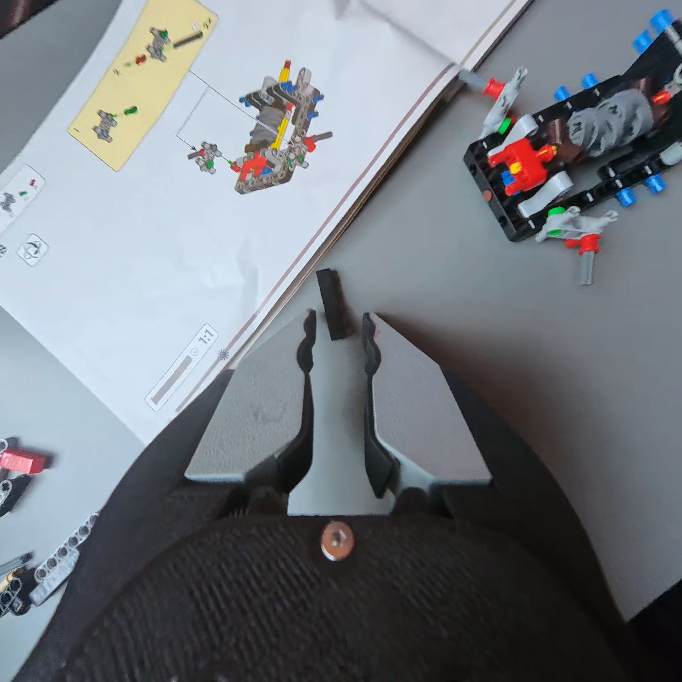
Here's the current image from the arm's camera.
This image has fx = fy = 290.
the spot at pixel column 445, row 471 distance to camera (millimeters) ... 65
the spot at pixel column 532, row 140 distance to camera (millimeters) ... 133
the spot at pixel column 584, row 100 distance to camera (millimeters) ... 148
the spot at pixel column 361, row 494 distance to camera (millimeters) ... 148
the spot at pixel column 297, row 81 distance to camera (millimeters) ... 159
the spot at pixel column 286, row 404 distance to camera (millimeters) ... 82
